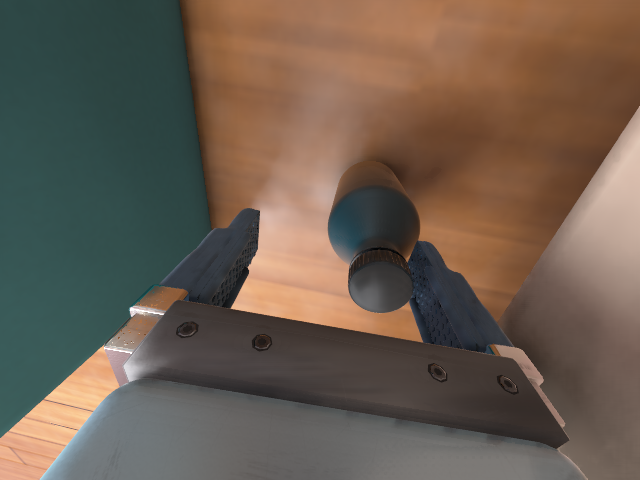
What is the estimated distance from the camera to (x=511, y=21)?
0.202 m

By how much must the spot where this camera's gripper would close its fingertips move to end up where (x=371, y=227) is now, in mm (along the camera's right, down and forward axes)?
(22, -10, -6)

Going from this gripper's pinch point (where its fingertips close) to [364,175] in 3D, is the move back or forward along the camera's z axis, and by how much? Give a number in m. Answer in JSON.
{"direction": "forward", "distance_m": 0.046}

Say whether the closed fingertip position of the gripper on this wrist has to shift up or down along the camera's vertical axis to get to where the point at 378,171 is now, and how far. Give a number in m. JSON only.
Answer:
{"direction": "up", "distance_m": 0.062}

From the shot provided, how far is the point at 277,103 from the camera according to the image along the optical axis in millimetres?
252

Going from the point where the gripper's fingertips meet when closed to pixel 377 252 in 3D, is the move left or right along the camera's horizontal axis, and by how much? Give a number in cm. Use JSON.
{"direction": "right", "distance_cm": 1.9}

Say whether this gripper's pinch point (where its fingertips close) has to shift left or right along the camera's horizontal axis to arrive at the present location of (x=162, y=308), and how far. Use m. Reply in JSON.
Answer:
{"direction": "left", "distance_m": 0.055}

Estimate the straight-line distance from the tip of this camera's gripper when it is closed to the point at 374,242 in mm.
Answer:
26

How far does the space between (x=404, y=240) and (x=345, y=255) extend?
3.9 centimetres

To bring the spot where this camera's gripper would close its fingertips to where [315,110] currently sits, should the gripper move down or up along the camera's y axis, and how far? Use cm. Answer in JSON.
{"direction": "up", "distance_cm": 13.5}

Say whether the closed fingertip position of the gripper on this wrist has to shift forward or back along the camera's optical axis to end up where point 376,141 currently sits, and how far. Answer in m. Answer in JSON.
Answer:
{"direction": "forward", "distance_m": 0.102}

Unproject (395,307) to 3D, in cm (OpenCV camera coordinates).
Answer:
(3.8, 3.4, 12.4)

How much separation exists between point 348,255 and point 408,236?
40 mm

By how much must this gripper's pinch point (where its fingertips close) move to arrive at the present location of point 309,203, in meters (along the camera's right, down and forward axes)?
(-0.022, -0.047, 0.143)

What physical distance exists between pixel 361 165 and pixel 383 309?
160 mm

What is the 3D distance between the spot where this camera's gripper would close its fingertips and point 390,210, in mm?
41

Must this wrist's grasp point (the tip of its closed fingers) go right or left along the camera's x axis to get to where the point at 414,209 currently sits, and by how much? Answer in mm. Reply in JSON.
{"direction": "right", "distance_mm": 55}

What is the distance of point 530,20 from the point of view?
20.0cm

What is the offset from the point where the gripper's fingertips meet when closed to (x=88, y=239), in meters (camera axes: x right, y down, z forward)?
(-0.165, -0.003, 0.012)

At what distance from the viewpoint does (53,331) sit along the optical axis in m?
0.151
